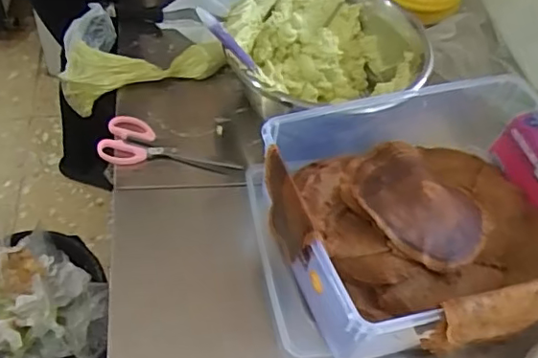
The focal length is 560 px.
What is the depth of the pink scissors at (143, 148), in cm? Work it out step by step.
Edges: (100, 158), (243, 167)
Physical size across the line of sight ≈ 20.6 cm
Size in the image = sqrt((243 - 100)^2 + (167 - 158)^2) = 143 px
Depth = focal length * physical size / size in the image = 560 * 20.6 / 143 = 80.7 cm
